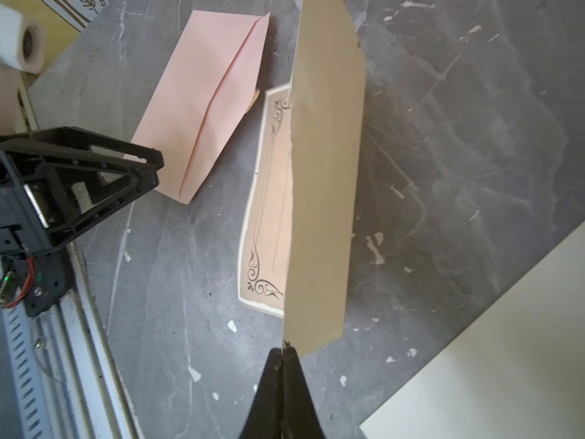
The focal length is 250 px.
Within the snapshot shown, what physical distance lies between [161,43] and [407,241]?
1.259ft

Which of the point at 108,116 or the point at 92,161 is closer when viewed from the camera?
the point at 92,161

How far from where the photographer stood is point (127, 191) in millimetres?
184

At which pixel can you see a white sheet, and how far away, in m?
(487, 342), 0.180 m

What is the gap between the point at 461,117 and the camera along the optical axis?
217mm

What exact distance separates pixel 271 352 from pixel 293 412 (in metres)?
0.03

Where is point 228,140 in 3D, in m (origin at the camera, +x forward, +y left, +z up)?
(0.266, 0.071, 0.081)

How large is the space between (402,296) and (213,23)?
14.26 inches

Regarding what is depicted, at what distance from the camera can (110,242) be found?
0.28 meters

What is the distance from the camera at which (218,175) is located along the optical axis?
0.853ft

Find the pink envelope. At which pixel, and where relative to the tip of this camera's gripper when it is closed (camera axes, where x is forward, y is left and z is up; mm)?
(208,103), offset (187, 93, 178)

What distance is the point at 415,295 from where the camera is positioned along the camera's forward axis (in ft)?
0.64

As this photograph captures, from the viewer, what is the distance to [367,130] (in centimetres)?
23.3

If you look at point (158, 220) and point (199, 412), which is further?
point (158, 220)

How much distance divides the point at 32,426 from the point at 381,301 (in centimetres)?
38.2

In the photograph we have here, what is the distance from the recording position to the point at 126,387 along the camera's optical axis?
0.23 meters

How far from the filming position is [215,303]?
23.1 centimetres

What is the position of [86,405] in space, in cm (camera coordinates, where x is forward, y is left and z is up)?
(23.8, 21.3, -17.8)

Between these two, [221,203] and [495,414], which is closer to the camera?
[495,414]
